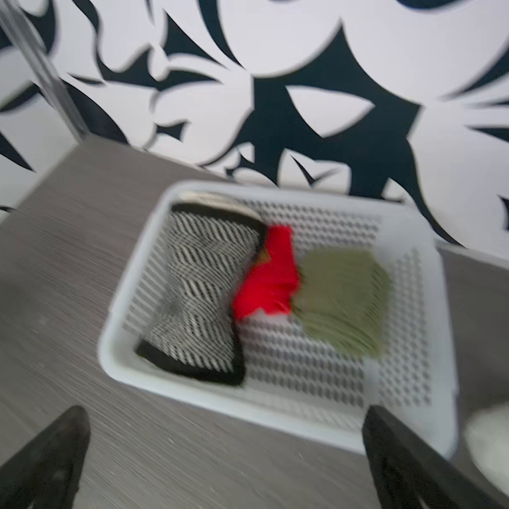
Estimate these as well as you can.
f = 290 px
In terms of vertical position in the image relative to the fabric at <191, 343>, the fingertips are further down.
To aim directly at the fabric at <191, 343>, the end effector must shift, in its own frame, down.
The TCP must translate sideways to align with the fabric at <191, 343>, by 5.2 cm left.
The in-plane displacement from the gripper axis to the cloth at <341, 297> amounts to 12.1 cm right and 10.5 cm down.
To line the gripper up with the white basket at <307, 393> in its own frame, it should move 8.6 cm right and 21.4 cm down.
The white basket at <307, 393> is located 29.5 cm from the end effector's fingertips.
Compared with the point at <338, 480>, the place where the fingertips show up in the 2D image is higher.
